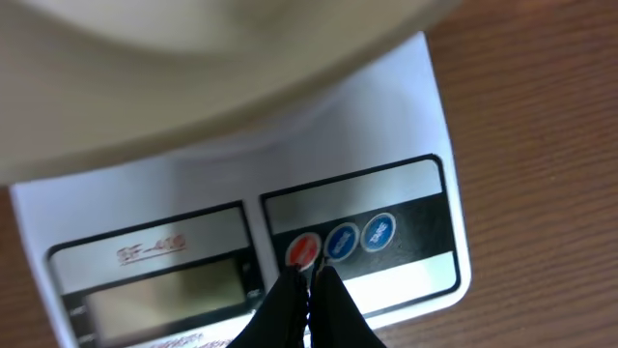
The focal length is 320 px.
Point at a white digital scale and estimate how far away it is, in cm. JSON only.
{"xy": [159, 233], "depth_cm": 10.7}
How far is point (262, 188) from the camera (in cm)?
11.0
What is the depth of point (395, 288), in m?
0.120
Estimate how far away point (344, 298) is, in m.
0.074
